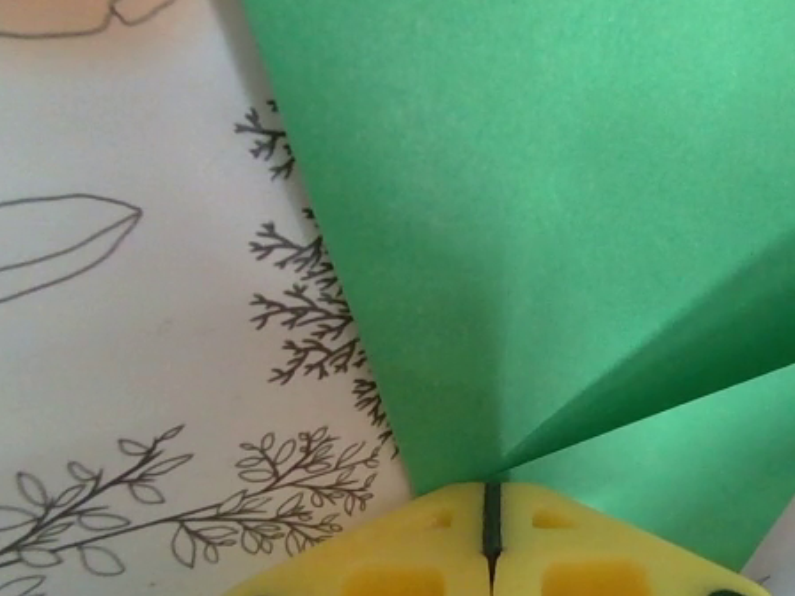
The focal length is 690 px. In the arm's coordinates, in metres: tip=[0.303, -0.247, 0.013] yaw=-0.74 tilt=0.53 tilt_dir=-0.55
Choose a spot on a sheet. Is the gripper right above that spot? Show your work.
Sheet: pixel (614, 156)
Spot straight below the gripper: (486, 510)
Error right in the picture ~ 0.017 m
Error up in the picture ~ 0.048 m
Picture right, in the arm's axes = (cos(yaw), sin(yaw)) = (cos(-0.74), sin(-0.74)) = (0.738, -0.674)
Picture up, in the arm's axes = (-sin(yaw), cos(yaw)) = (0.674, 0.738)
Move = error right * picture right + error up * picture up = 0.017 * (0.738, -0.674) + 0.048 * (0.674, 0.738) = (0.045, 0.024) m
Goal = tip + move = (0.303, -0.247) + (0.045, 0.024) = (0.348, -0.223) m
Length of the move = sqrt(0.045**2 + 0.024**2) = 0.051 m
Lined up (within 0.02 m)? 0.051 >= 0.02, so no
